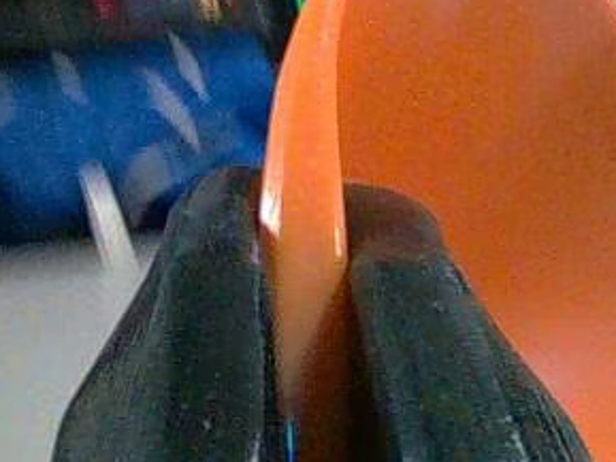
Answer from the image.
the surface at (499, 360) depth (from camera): 0.067 metres
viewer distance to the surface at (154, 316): 0.067 metres
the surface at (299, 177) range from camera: 0.077 metres
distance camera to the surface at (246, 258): 0.071 metres
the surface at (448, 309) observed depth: 0.069 metres
